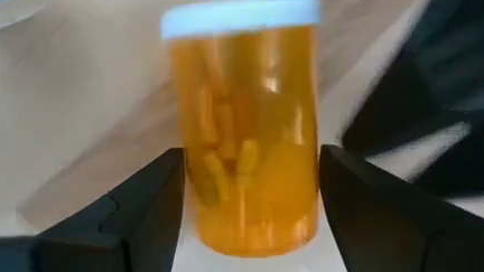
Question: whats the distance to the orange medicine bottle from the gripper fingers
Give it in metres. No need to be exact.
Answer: 0.02

